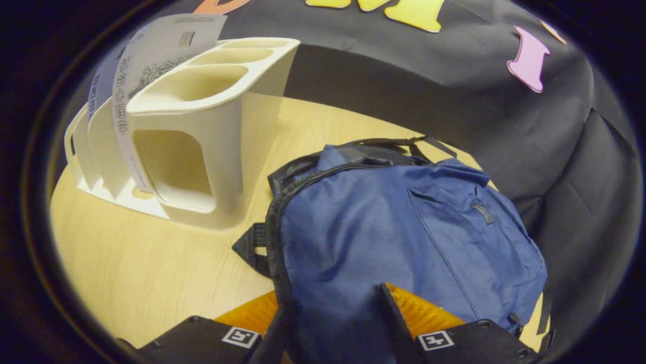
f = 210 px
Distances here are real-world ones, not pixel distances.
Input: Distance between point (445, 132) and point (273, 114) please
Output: 20.8 inches.
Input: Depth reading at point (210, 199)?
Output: 8.6 inches.
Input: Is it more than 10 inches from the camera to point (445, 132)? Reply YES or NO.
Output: YES.
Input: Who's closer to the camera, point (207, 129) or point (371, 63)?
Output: Point (207, 129).
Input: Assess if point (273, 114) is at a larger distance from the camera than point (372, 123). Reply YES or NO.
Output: NO.
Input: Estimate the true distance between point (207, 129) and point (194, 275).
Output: 6.2 inches.
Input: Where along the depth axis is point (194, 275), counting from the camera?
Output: 6.2 inches.
